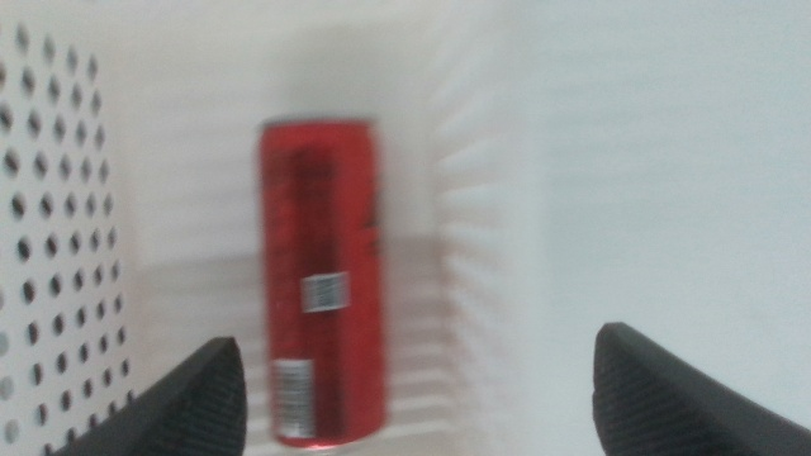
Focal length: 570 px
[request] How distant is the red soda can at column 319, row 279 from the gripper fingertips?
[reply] 0.107 meters.
